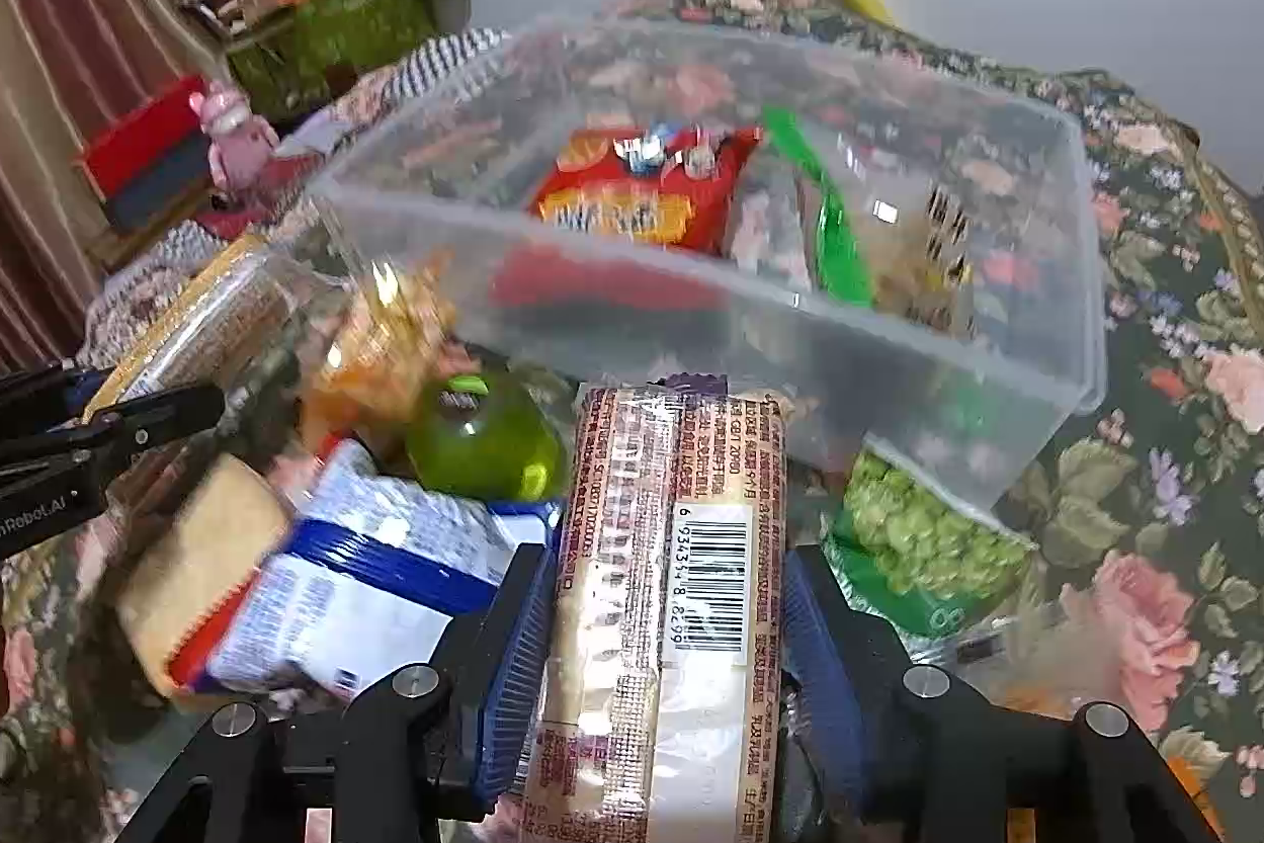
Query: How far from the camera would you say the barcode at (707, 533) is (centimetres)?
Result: Roughly 11.3 centimetres.
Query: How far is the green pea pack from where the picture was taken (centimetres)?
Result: Close to 14.6 centimetres.
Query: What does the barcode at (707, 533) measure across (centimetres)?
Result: It's about 1.4 centimetres across.
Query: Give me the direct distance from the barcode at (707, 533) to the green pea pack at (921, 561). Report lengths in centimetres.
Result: Estimated: 6.8 centimetres.
